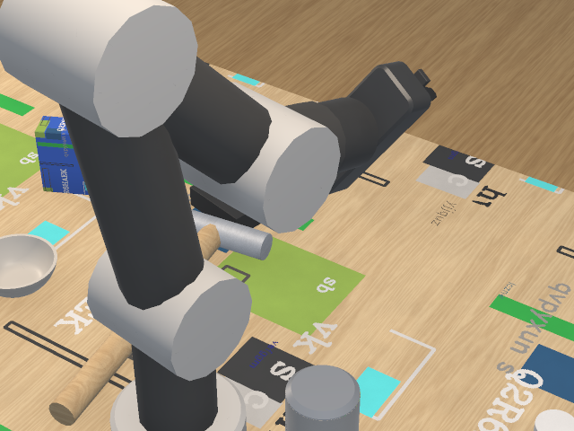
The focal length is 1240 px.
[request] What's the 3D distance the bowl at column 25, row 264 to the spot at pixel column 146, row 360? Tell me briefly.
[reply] Somewhere around 0.302 meters.
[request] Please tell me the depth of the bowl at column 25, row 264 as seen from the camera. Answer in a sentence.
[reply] That's 1.175 meters.
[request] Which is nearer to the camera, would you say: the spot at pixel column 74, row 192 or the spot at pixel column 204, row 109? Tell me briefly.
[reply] Closer: the spot at pixel column 204, row 109
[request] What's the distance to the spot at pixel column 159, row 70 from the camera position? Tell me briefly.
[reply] Roughly 0.730 meters.
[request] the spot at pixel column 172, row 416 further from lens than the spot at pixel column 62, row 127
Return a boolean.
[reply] False
